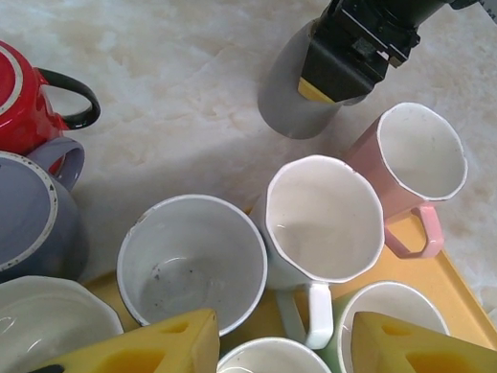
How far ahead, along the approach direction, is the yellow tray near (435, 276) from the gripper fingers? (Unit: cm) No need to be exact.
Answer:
23 cm
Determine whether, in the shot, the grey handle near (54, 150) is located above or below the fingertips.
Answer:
above
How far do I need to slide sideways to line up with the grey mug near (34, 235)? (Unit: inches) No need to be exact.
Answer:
left by 5 in
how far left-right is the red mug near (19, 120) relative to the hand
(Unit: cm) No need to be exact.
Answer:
left by 17 cm
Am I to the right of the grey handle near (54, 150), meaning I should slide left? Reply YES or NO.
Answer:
YES
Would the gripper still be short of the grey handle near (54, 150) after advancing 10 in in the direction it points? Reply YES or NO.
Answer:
NO
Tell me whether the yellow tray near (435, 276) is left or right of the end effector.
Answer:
right
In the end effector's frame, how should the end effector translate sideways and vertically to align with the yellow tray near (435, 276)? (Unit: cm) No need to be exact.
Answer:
right by 15 cm / down by 17 cm
